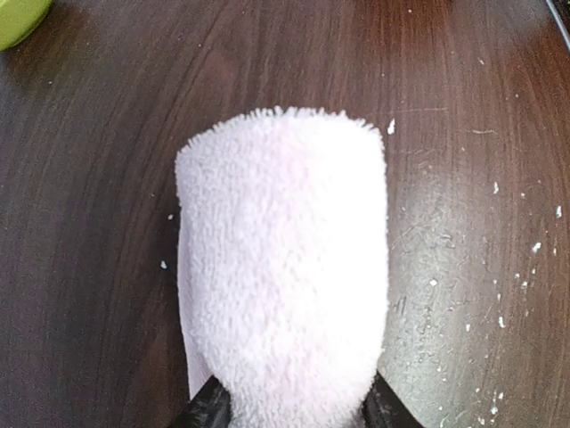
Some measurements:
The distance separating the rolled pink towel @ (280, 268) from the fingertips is 0.049 m.
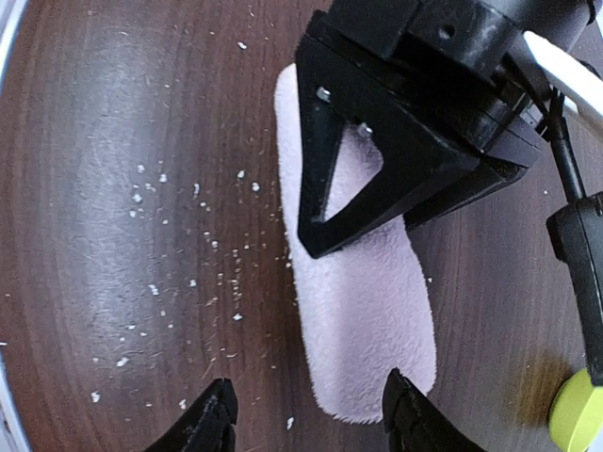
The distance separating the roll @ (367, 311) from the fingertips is 0.039 m.
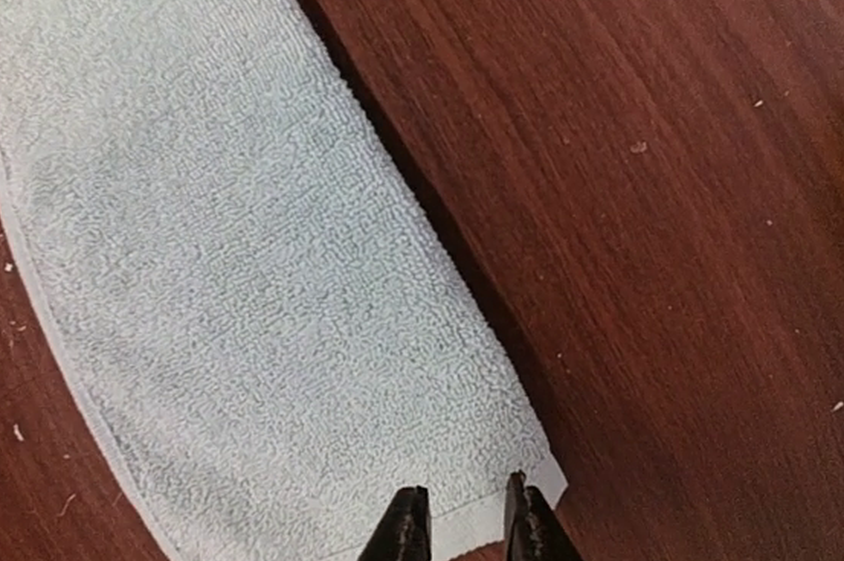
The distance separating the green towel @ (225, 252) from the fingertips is 0.095 m.
